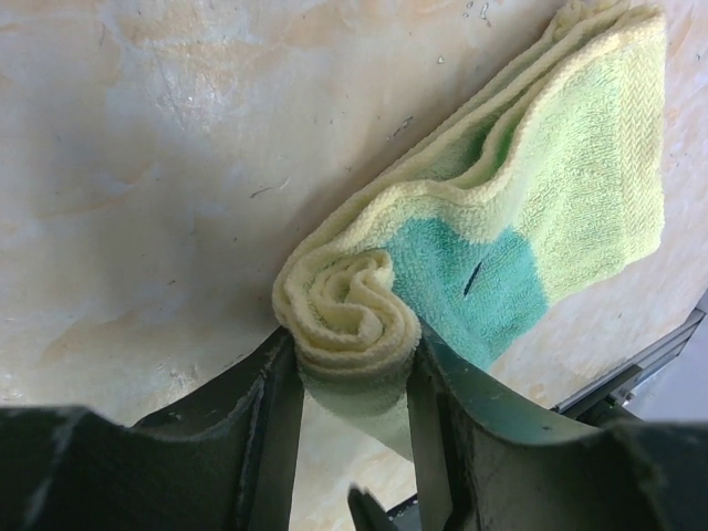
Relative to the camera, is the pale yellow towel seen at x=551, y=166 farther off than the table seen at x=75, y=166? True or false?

true

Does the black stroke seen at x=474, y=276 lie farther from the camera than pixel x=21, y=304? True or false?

true

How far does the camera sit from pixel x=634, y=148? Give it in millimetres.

It's about 169mm away.

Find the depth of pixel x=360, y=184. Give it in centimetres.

That's 13.9cm.

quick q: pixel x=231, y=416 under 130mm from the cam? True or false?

true

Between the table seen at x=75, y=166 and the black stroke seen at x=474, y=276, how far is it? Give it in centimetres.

They're about 13.0cm apart.

